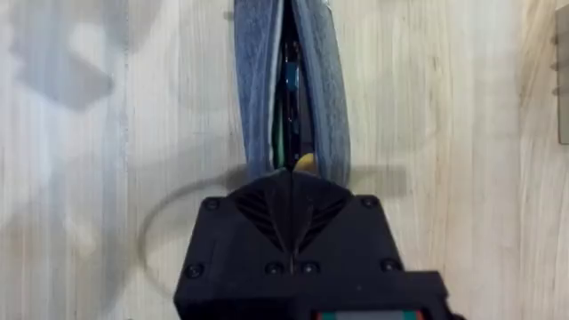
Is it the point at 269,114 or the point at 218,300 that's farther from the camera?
point at 269,114

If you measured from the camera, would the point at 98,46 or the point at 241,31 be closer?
point at 241,31

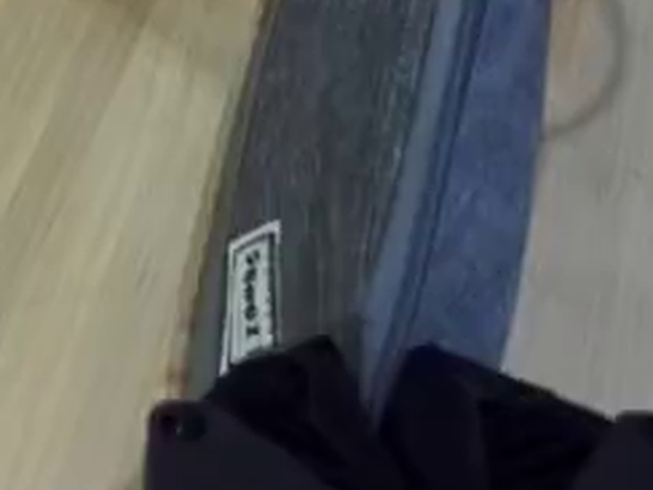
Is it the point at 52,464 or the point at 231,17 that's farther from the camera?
point at 231,17

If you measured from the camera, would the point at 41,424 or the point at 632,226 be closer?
point at 41,424

